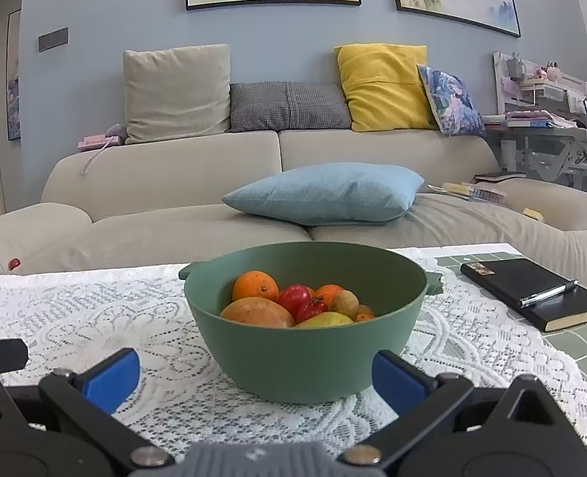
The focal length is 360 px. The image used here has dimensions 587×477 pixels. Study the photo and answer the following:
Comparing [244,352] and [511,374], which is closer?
[244,352]

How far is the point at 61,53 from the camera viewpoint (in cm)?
131.4

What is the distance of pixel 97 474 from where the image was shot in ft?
0.140

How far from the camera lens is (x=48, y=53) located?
1.302 meters

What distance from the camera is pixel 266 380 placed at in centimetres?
22.8

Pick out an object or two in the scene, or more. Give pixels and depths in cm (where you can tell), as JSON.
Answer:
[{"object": "matte green bowl", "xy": [305, 356], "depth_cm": 21.1}, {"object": "yellow-green fruit", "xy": [327, 320]}, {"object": "black notebook", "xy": [512, 279], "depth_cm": 44.1}]

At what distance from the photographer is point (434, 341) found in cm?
33.2

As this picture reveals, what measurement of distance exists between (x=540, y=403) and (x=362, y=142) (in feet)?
4.633

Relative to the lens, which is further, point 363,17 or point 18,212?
point 363,17

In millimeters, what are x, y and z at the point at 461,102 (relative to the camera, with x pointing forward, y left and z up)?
(1418, -762, 614)

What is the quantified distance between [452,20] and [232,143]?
4.357 ft

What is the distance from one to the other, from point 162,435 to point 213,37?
1.597 m

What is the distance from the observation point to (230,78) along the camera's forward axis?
1.453m

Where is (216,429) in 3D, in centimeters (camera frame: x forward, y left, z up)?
(22.6, 5.2, -13.4)

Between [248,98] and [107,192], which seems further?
[248,98]

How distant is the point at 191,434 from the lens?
218 millimetres

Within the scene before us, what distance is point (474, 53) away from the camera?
1.542 meters

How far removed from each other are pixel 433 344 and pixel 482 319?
90mm
